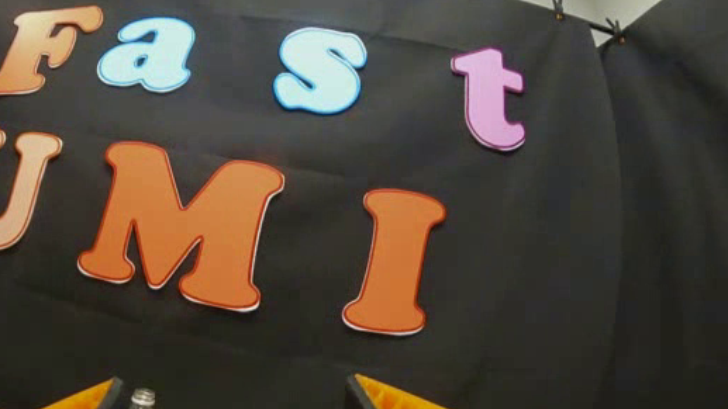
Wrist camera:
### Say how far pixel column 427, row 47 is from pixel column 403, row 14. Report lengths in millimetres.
117

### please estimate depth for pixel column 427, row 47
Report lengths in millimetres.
940

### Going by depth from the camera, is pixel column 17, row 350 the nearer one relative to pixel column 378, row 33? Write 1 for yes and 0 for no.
1

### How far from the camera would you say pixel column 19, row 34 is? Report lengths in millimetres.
755

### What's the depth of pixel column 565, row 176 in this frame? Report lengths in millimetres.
920

